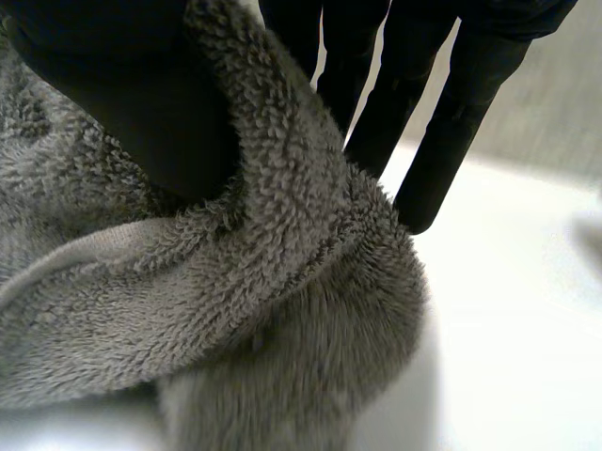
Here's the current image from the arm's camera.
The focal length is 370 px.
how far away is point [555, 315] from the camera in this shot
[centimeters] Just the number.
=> 24.6
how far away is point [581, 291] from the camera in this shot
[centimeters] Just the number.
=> 27.9
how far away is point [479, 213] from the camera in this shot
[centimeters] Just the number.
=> 39.2
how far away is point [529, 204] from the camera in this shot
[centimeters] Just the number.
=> 44.6
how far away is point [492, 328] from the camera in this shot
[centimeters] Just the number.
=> 22.4
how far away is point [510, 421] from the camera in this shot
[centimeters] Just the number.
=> 16.8
